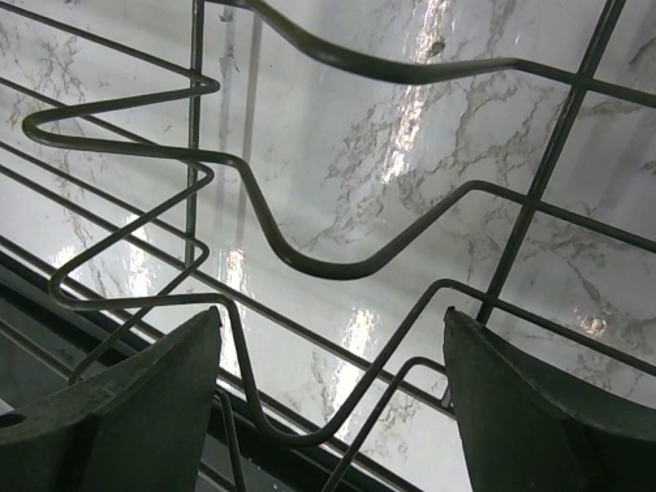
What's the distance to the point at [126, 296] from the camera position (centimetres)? About 27.2 centimetres from the camera.
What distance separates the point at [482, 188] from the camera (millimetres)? Looks like 150 millimetres.
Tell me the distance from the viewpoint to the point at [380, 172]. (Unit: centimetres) Depth: 16.7 centimetres.
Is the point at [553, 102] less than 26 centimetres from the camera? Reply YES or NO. YES
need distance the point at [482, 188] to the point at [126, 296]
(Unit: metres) The distance is about 0.200 metres.
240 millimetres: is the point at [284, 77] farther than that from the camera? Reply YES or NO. NO
